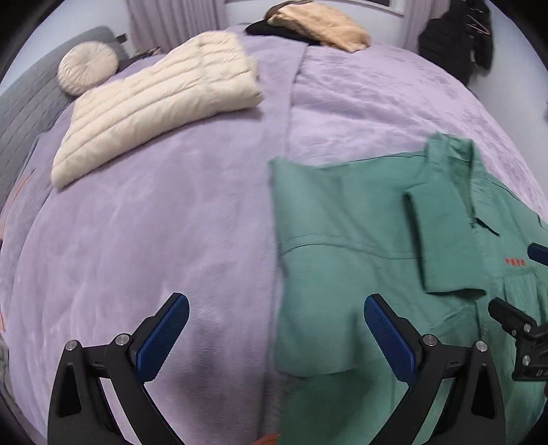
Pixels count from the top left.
[request] how far apart point (x=423, y=86) and the lilac plush blanket at (x=171, y=223)
(in inches) Use a full sentence.
[reply] The actual distance between point (x=423, y=86) and the lilac plush blanket at (x=171, y=223) is close to 31.3 inches.
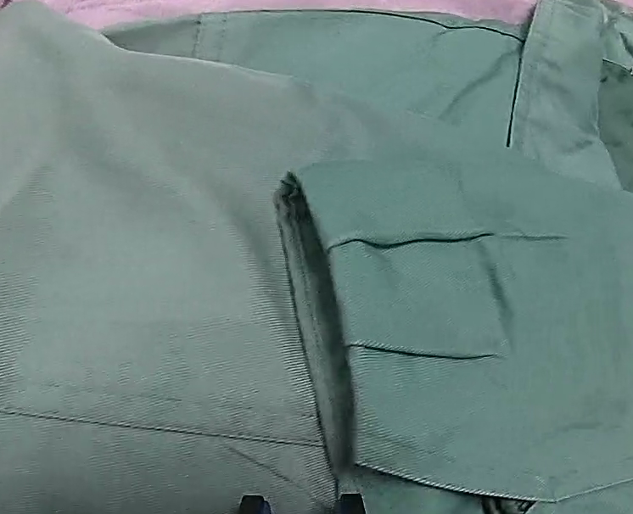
[request] how far apart the green button-up shirt at (x=145, y=339) and point (x=462, y=431)
(in inches) Use a full sentence.
[reply] The actual distance between the green button-up shirt at (x=145, y=339) and point (x=462, y=431) is close to 3.3 inches.
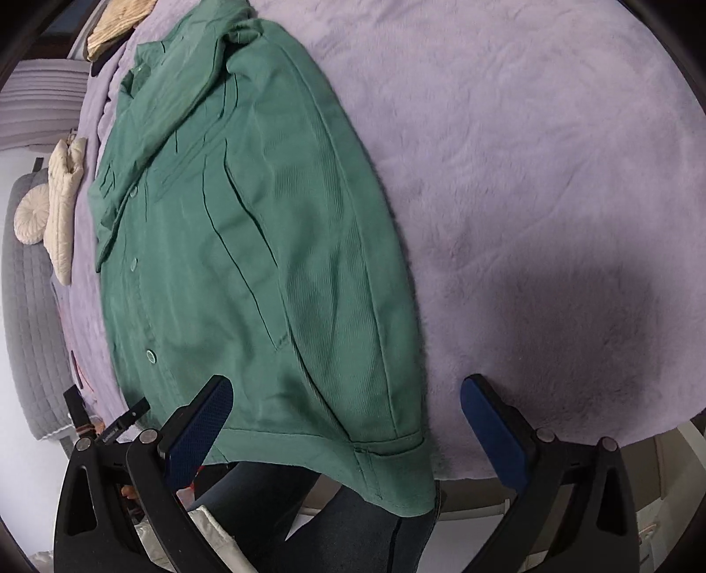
[request] how far apart the bed at (x=530, y=176) and point (x=346, y=137)
(in inches) Use a full sentence.
[reply] The actual distance between the bed at (x=530, y=176) and point (x=346, y=137) is close to 3.2 inches.
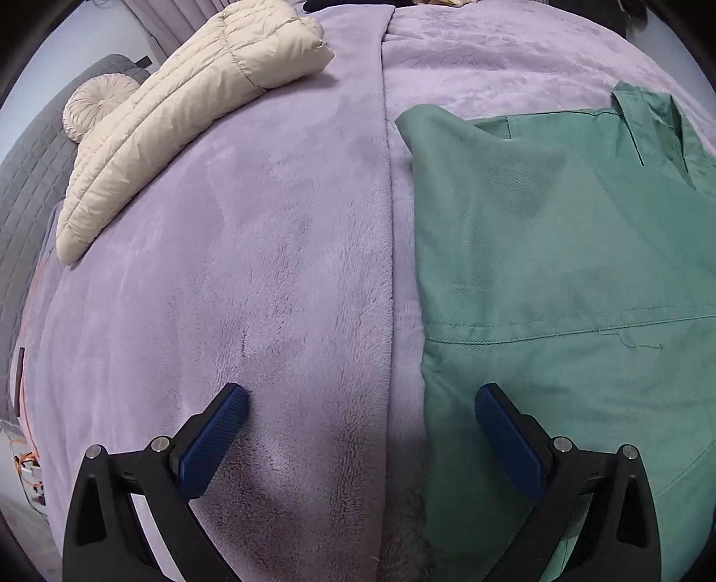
[request] how far apart point (x=483, y=279) and the bed at (x=278, y=278)
(in inches) Use a full sentence.
[reply] The actual distance between point (x=483, y=279) and the bed at (x=278, y=278) is close to 3.6 inches.
